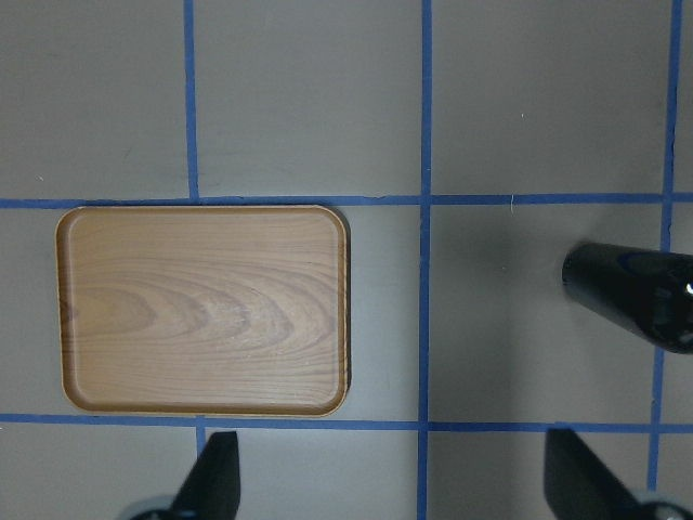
(1) Find the true width of the tray. A rough figure will do. Don't use digits.
Solution: Twelve inches.
(2) what depth is the tray at
A rough figure will do. Don't use digits.
Solution: Twenty-one inches.
